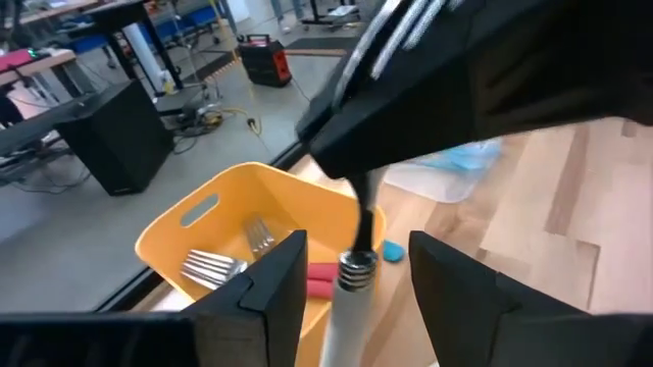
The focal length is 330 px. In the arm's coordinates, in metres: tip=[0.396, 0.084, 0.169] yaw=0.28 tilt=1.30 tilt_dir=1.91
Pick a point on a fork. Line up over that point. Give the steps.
Fork: pixel (209, 269)
Where the gripper would land: (359, 244)
Offset right in the picture ≈ -0.161 m
Offset up in the picture ≈ 0.138 m, ignoring height (the point only appears below the landing spot because of the viewpoint)
Picture right, in the arm's axes = (cos(yaw), sin(yaw)) = (cos(0.28), sin(0.28)) = (0.961, 0.276)
Picture up, in the arm's axes = (-sin(yaw), cos(yaw)) = (-0.276, 0.961)
Move = offset right × picture right + offset up × picture up = -0.161 × (0.961, 0.276) + 0.138 × (-0.276, 0.961) = (-0.193, 0.088) m
Target = tip + move = (0.396, 0.084) + (-0.193, 0.088) = (0.203, 0.172) m
Length of the move = √((-0.193)² + 0.088²) = 0.212 m
Lined up already (within 0.02 m)? 0.212 ≥ 0.02, so no
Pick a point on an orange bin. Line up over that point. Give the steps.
Orange bin: pixel (255, 190)
Where the gripper would land: (359, 244)
Offset right in the picture ≈ -0.117 m
Offset up in the picture ≈ 0.215 m
Picture right, in the arm's axes = (cos(yaw), sin(yaw)) = (cos(0.28), sin(0.28)) = (0.961, 0.276)
Picture up, in the arm's axes = (-sin(yaw), cos(yaw)) = (-0.276, 0.961)
Move = offset right × picture right + offset up × picture up = -0.117 × (0.961, 0.276) + 0.215 × (-0.276, 0.961) = (-0.172, 0.174) m
Target = tip + move = (0.396, 0.084) + (-0.172, 0.174) = (0.224, 0.258) m
Length of the move = √((-0.172)² + 0.174²) = 0.245 m
Lined up already (within 0.02 m)? 0.245 ≥ 0.02, so no
